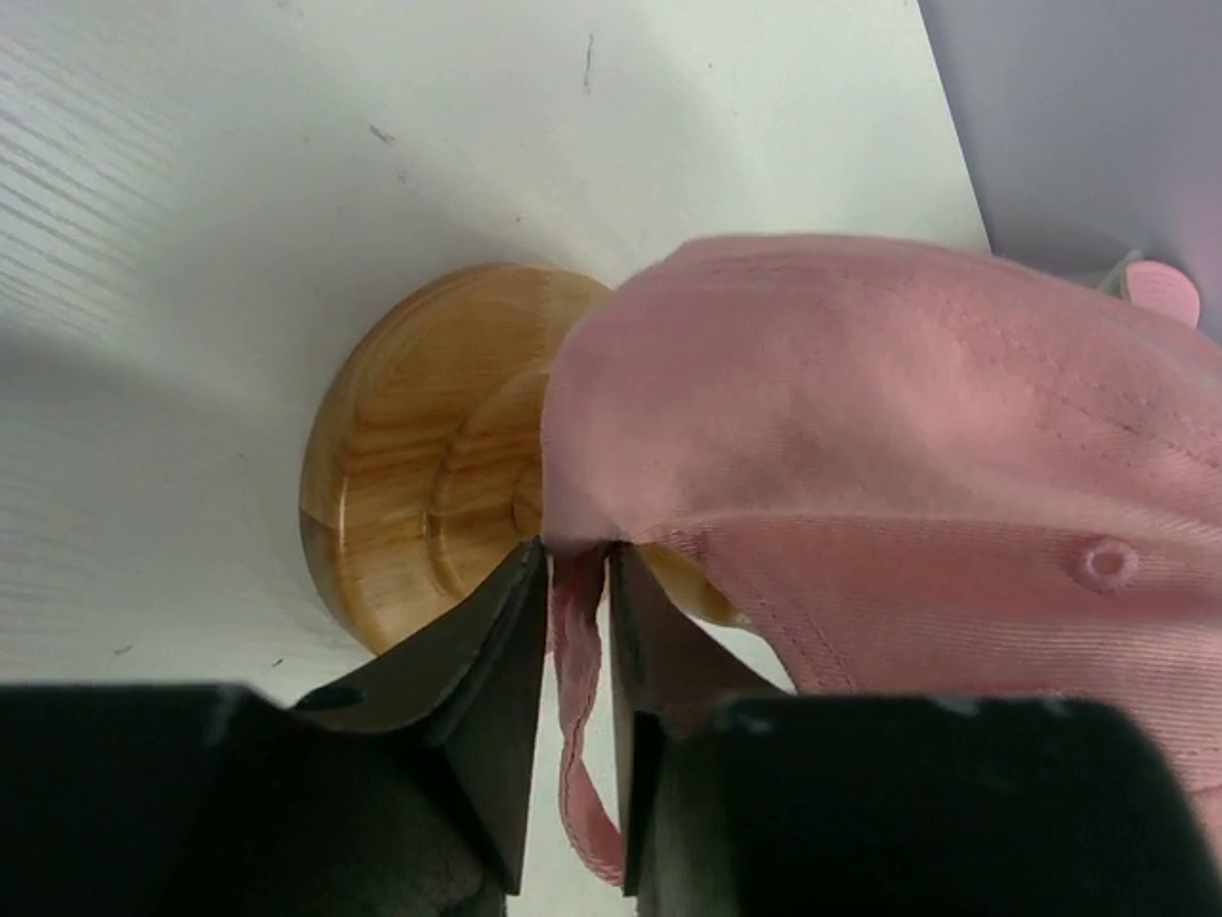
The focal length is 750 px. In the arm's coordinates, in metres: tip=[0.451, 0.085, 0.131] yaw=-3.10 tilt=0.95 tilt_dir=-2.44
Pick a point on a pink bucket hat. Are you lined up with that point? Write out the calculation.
Pink bucket hat: at (936, 459)
Going straight down, the gripper lands at: (576, 551)
Offset right in the image ~ 0.059 m
Offset up in the image ~ 0.017 m
Image right, in the arm's axes = (cos(yaw), sin(yaw)) = (cos(-3.10), sin(-3.10)) = (-0.999, -0.042)
Image up, in the arm's axes = (-sin(yaw), cos(yaw)) = (0.042, -0.999)
Move = offset right * image right + offset up * image up = 0.059 * (-0.999, -0.042) + 0.017 * (0.042, -0.999) = (-0.058, -0.019) m
Target = tip + move = (0.451, 0.085) + (-0.058, -0.019) = (0.393, 0.066) m
Distance to move = sqrt((-0.058)**2 + (-0.019)**2) = 0.061 m
Lined up (within 0.02 m)? 0.061 >= 0.02, so no
